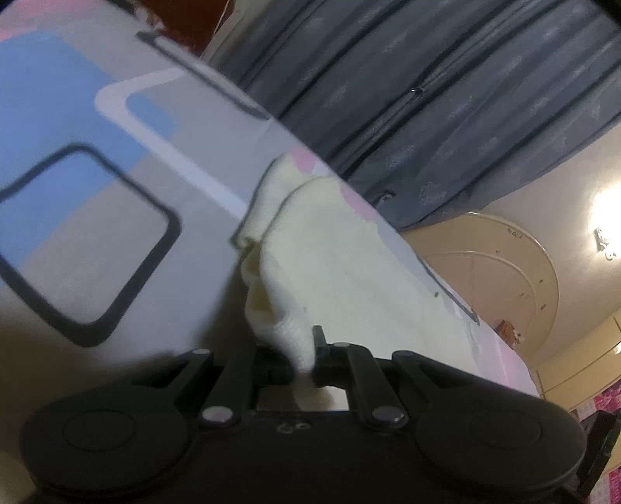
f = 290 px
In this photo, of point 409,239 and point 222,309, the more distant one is point 409,239.
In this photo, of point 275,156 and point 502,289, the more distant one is point 502,289.
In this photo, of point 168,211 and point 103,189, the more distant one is point 168,211.
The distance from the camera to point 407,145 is 108 cm.
